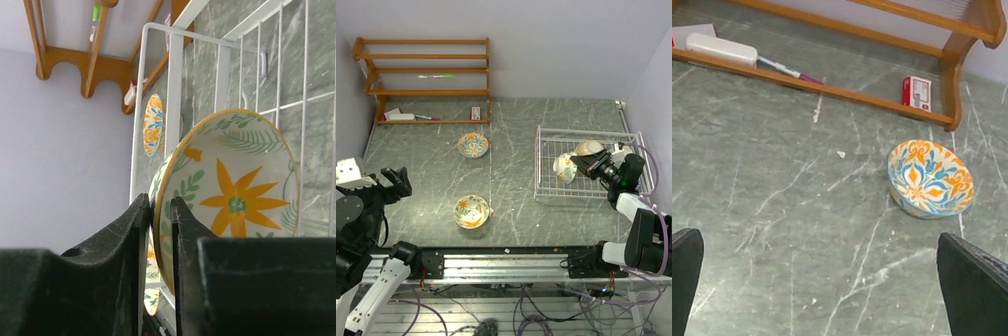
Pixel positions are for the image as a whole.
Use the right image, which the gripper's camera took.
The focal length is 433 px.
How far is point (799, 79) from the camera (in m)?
0.651
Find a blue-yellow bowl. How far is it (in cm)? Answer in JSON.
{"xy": [930, 180], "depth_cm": 61.0}
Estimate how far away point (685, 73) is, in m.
0.632
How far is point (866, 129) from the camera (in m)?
0.657
